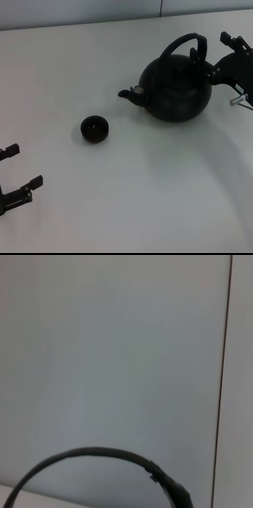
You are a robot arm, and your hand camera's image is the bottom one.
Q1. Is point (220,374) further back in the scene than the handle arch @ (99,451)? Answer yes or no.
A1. No.

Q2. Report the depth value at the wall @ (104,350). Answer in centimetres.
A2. 46.2 centimetres.

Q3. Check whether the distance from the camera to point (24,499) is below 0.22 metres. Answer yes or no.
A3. No.

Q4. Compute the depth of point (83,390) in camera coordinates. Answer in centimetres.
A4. 47.7 centimetres.

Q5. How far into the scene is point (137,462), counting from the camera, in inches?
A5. 17.7 inches.

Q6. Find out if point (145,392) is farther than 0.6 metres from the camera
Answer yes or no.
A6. No.

